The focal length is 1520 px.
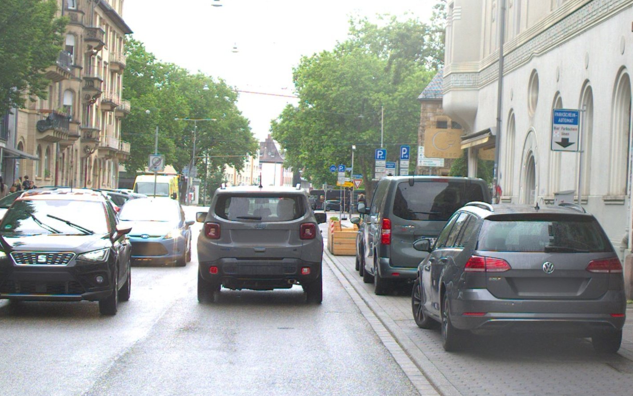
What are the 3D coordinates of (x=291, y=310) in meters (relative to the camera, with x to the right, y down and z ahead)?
(-0.33, 1.50, 20.46)

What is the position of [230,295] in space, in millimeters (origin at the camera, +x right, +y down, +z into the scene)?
(-1173, 1322, 20843)

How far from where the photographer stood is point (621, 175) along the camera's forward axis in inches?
1019

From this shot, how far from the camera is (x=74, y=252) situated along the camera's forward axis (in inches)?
737

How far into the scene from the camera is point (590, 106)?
1131 inches

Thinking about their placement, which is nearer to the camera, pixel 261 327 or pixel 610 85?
pixel 261 327

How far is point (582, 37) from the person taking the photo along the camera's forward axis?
1170 inches

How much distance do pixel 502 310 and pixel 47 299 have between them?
6.83 metres

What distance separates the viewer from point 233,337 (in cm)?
1645

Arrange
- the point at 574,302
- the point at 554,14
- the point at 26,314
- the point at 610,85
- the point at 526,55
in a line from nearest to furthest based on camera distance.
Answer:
the point at 574,302
the point at 26,314
the point at 610,85
the point at 554,14
the point at 526,55

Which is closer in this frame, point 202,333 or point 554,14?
point 202,333

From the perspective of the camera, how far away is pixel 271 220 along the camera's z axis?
2080cm

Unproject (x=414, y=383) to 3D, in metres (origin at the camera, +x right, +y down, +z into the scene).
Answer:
(0.82, 1.54, 12.75)

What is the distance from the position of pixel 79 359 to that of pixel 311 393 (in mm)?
2867

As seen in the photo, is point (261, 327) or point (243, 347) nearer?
point (243, 347)

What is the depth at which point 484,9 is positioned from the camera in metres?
43.6

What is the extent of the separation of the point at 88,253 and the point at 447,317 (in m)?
5.16

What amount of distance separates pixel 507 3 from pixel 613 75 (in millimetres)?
14594

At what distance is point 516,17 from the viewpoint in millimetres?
38697

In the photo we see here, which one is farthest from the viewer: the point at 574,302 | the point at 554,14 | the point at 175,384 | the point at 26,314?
the point at 554,14

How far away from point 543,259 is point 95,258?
6672mm

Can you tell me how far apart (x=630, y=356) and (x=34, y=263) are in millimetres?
7567

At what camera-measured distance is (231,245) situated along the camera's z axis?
2082 cm
